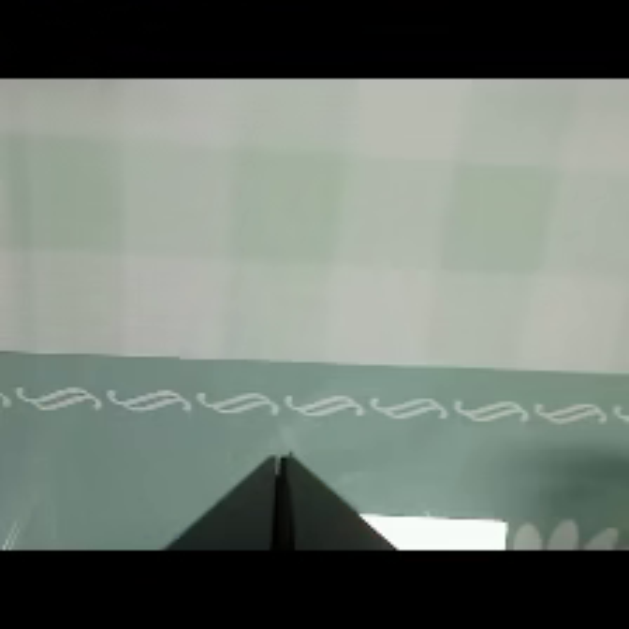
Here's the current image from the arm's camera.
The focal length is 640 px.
The camera is separated from point (x=108, y=442) by 28 cm.
The camera is separated from point (x=242, y=116) by 24 cm.
The camera is separated from point (x=372, y=324) by 27 cm.
The camera is separated from point (x=431, y=419) by 28 cm.
The camera is separated from point (x=313, y=490) by 17 cm.
